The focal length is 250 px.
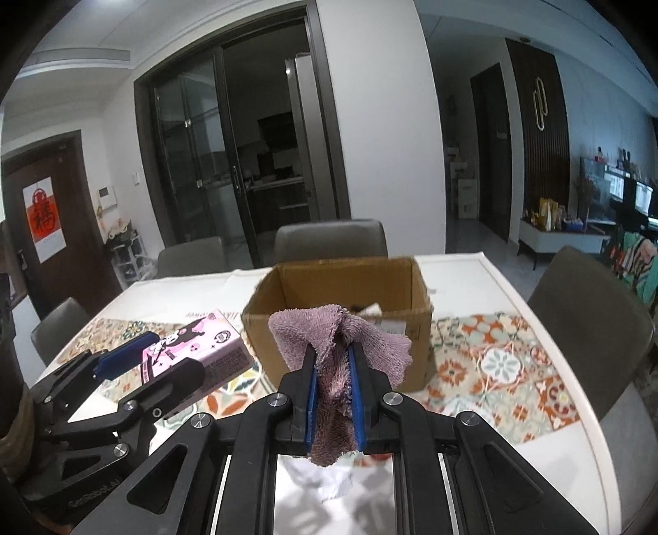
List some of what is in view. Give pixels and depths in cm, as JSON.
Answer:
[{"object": "open cardboard box", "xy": [329, 282], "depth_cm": 41.6}]

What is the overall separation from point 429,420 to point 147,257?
92.09 inches

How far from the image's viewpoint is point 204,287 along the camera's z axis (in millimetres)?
755

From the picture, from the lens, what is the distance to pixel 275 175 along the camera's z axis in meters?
3.498

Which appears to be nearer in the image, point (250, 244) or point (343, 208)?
point (343, 208)

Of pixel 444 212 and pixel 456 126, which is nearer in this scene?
pixel 444 212

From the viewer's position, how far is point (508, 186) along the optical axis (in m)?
2.136

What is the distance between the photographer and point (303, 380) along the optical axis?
3.32 inches

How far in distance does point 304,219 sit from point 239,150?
1.529 m

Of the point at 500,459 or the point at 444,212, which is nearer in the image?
the point at 500,459

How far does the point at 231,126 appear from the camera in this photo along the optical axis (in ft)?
4.449

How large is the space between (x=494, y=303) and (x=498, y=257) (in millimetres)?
2119

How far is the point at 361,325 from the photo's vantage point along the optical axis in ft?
0.373

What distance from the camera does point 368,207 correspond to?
1.445 metres

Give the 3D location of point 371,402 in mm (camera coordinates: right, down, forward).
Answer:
(12, 38, 74)

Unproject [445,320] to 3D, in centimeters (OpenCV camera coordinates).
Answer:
(21.8, 7.1, 45.5)

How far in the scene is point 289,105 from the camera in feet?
9.231

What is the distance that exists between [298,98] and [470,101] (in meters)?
2.640
